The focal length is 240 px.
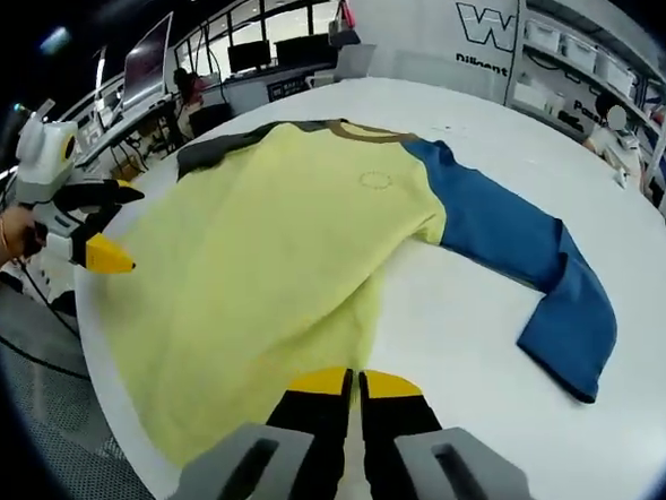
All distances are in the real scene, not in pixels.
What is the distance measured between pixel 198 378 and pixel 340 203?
0.177m

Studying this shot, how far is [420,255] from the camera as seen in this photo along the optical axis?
169 mm

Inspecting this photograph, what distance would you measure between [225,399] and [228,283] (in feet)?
0.268

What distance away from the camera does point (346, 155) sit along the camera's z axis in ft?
0.897

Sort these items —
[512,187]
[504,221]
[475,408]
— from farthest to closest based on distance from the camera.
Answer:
1. [512,187]
2. [504,221]
3. [475,408]

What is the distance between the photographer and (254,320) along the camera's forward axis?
14.0 cm

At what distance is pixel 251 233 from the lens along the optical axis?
0.626 feet

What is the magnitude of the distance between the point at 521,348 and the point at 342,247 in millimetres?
147

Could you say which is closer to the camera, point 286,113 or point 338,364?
point 338,364

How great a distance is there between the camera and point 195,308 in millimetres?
147

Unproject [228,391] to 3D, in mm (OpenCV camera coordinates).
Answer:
(-62, 80, 110)

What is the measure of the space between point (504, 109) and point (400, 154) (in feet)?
2.361

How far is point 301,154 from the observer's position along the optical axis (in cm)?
28.6

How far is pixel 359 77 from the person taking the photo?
1.664 meters

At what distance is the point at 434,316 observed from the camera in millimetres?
136

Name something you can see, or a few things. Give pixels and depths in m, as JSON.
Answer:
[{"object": "table", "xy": [484, 317], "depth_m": 0.130}, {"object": "shirt", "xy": [280, 249], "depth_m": 0.177}]

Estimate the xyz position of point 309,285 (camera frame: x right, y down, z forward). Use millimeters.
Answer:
(-16, 23, 154)

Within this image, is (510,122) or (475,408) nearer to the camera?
(475,408)
